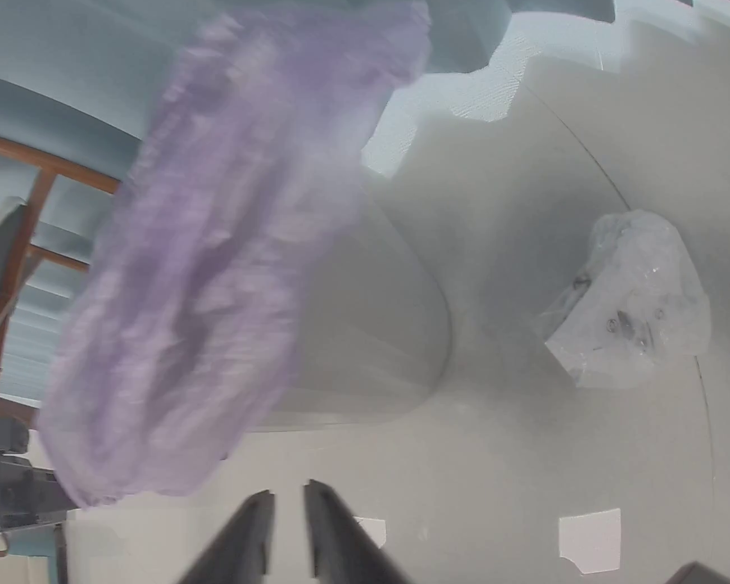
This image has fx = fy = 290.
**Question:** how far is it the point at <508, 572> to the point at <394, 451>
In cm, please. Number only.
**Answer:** 14.8

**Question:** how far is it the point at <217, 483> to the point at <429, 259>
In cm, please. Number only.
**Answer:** 45.6

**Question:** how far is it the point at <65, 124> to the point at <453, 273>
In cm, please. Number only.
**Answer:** 57.8

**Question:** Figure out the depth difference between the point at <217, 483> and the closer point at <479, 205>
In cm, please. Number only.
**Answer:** 5.7

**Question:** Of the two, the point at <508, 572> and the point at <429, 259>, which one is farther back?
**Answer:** point at <429, 259>

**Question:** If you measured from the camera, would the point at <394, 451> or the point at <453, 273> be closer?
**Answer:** point at <394, 451>

